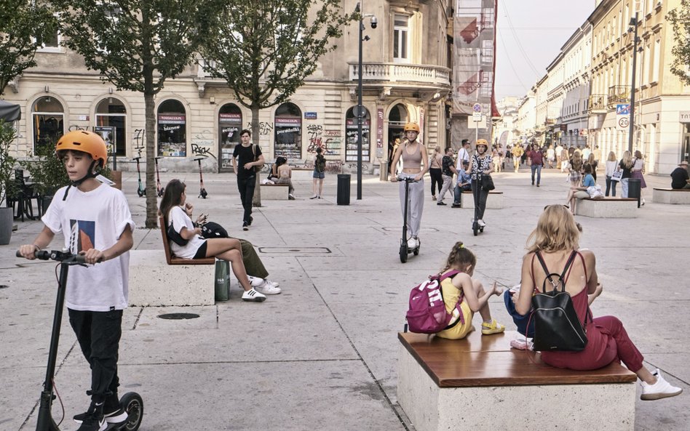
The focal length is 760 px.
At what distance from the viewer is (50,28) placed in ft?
44.2

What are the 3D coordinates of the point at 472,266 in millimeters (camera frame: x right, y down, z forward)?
(821, 327, 4895)

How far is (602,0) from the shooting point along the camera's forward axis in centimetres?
6284

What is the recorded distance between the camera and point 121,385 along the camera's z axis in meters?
4.82

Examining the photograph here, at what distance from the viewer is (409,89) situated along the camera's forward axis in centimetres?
3781

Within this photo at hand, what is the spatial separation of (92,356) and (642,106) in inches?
1831

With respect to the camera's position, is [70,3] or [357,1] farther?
[357,1]

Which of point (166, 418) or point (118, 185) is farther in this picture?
point (118, 185)

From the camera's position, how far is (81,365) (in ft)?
17.2

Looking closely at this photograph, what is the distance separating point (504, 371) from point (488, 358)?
25cm

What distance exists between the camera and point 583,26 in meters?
73.9

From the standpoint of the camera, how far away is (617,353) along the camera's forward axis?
14.0 ft

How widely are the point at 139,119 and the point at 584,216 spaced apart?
24.7 meters

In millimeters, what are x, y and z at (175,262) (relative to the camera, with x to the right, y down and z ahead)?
(-1606, 442, 7230)

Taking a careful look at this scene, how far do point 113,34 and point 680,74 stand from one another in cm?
2001

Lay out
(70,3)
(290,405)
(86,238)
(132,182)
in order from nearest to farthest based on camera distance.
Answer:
(86,238)
(290,405)
(70,3)
(132,182)

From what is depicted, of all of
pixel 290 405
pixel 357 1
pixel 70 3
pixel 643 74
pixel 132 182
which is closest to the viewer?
pixel 290 405

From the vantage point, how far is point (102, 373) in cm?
383

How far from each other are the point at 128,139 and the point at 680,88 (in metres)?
28.7

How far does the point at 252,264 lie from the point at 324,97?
30765 millimetres

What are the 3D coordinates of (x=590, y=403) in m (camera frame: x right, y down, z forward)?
(1.27, 0.97, 3.93)

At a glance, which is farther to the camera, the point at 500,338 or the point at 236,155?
the point at 236,155

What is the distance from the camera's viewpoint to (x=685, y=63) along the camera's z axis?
25750 mm
